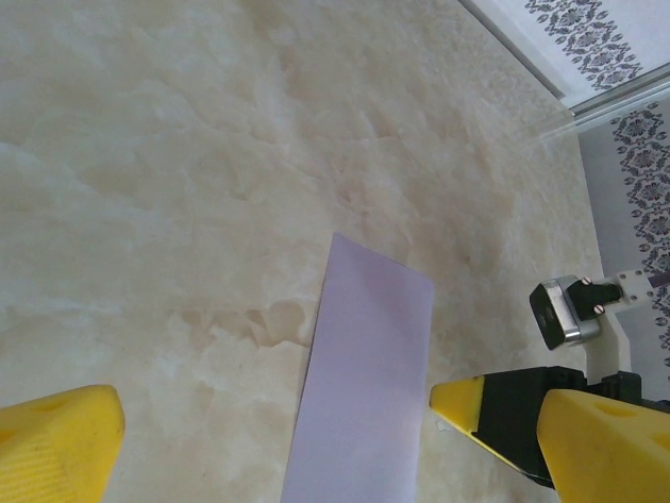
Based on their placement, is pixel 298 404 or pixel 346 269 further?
pixel 346 269

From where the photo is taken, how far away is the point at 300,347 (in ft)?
0.808

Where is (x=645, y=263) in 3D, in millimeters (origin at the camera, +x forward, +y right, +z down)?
(670, 495, 19)

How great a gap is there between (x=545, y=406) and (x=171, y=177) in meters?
0.197

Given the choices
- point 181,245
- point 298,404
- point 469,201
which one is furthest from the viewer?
point 469,201

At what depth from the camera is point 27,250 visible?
0.169 m

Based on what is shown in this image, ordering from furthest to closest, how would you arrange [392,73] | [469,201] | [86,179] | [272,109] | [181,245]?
[469,201]
[392,73]
[272,109]
[181,245]
[86,179]

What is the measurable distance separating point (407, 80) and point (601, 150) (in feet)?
1.807

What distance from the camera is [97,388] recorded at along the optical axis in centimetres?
8.6

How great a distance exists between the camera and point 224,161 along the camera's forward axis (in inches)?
9.55

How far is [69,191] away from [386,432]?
231 millimetres

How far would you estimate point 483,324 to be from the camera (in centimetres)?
38.5

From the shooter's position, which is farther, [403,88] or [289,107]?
[403,88]

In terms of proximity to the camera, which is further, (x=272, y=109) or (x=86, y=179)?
(x=272, y=109)

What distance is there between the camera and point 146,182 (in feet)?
0.685

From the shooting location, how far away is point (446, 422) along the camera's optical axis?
317 mm

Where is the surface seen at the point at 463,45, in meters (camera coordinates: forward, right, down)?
(0.500, 0.152, -0.245)

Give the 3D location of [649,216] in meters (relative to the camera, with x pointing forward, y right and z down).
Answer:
(0.681, 0.509, -0.057)

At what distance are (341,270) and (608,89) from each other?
0.723 m

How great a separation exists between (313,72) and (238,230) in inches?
5.76

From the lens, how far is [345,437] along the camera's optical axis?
252 mm

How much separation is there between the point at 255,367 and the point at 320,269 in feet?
0.251

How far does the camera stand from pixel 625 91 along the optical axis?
72.6 cm
